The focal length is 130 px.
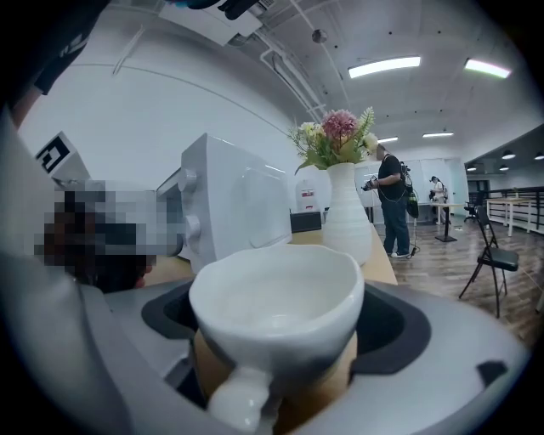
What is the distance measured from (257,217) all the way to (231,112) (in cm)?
151.3

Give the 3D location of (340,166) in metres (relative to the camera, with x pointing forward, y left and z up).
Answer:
(0.219, -0.123, 0.095)

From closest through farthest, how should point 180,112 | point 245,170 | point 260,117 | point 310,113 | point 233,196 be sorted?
point 233,196 → point 245,170 → point 180,112 → point 260,117 → point 310,113

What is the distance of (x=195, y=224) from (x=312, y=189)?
198.9cm

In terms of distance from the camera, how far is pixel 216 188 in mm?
180

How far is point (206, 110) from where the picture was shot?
929mm

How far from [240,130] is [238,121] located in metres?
0.113

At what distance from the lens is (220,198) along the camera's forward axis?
0.612 ft

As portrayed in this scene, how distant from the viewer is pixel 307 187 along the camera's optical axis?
6.510 feet

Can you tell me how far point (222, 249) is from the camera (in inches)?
7.17

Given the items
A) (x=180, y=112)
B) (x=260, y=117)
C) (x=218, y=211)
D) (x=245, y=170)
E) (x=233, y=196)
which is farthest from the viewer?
(x=260, y=117)

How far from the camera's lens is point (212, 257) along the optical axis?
0.580 ft

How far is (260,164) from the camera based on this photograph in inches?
11.41

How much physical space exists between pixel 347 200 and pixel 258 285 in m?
0.210

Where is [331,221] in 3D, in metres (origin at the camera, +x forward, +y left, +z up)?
(0.238, -0.111, -0.010)

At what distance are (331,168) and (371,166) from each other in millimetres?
5124

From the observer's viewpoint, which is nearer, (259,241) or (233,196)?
(233,196)

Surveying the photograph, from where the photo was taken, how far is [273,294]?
104 millimetres

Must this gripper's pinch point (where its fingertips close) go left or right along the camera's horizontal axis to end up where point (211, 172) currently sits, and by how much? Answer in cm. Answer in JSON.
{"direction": "left", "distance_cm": 8.8}

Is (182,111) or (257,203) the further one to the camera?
(182,111)

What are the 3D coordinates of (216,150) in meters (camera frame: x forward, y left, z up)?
(0.179, 0.093, 0.103)

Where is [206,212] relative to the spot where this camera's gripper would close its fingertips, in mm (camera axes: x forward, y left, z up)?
(67, 94, 58)

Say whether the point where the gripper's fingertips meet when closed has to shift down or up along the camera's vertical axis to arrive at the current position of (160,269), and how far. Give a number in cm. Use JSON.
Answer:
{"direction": "down", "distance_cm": 8.9}

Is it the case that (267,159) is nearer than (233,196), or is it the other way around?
(233,196)

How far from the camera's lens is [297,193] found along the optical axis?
2.044 meters

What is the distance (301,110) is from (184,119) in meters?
2.712

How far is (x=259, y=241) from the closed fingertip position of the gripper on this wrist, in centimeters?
16.2
